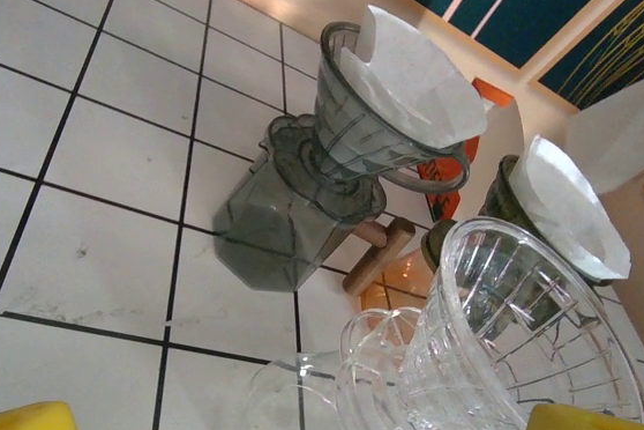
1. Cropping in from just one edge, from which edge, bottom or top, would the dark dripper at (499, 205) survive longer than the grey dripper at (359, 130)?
top
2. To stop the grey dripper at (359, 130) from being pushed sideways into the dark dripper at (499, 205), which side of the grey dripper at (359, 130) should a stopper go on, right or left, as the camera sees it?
right
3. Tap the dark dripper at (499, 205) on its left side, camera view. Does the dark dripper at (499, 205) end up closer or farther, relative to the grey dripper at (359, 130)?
farther
